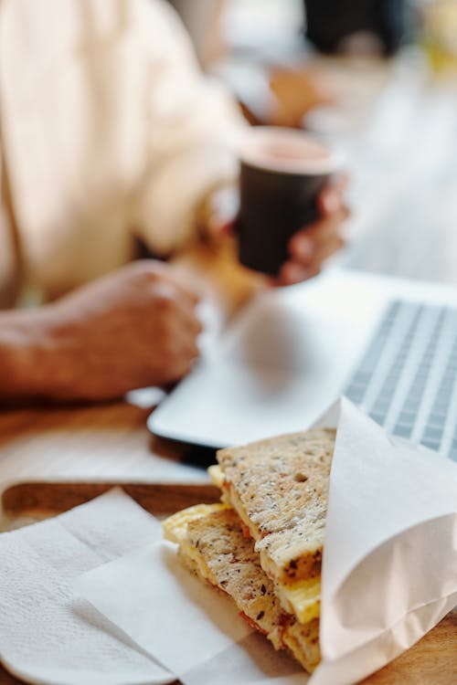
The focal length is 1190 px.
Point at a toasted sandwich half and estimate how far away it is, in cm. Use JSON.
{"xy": [282, 509], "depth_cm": 59.9}
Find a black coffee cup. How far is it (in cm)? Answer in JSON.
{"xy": [279, 192], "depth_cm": 83.5}
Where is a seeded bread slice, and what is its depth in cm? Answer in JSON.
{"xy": [243, 579], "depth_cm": 59.4}
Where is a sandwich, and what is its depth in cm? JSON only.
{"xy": [266, 535], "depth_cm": 58.6}
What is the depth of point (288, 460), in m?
0.635
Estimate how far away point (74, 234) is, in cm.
108.9
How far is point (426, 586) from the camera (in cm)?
57.1
